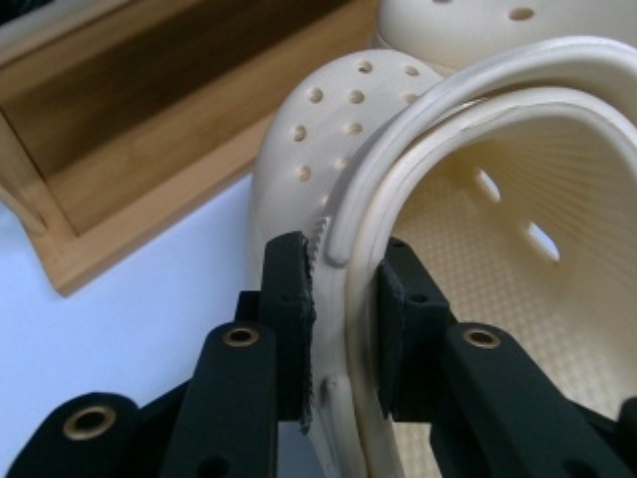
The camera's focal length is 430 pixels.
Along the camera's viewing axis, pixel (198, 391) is 5.8 centimetres out.
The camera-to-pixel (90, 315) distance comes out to 19.7 centimetres.
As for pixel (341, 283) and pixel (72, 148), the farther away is pixel (72, 148).
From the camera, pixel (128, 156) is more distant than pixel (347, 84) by 7.2 centimetres.
